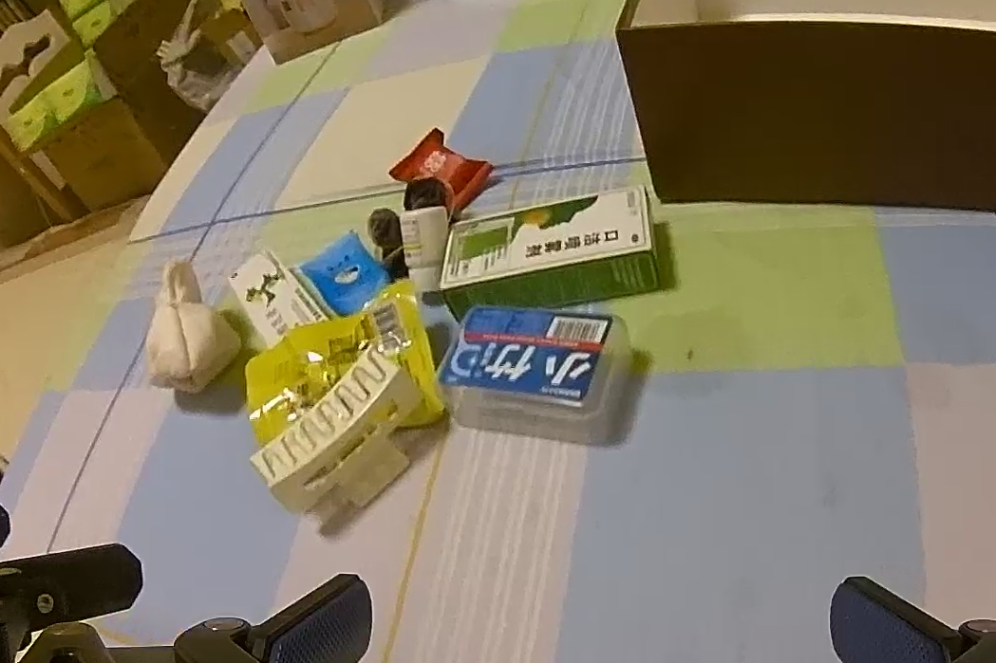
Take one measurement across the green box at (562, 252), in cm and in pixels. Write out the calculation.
True span ~ 11.5 cm
Edge pixels: (442, 273), (653, 237)
Span in pixels = sqrt((653 - 442)**2 + (273 - 237)**2) = 214 px
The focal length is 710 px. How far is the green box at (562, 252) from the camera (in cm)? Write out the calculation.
Depth = focal length * true span / span in pixels = 710 * 11.5 / 214 = 38.2 cm
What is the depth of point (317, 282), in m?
0.43
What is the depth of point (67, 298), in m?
1.05
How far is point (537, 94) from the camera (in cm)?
50.8
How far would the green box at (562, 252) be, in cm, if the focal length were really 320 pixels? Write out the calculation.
Depth = focal length * true span / span in pixels = 320 * 11.5 / 214 = 17.2 cm
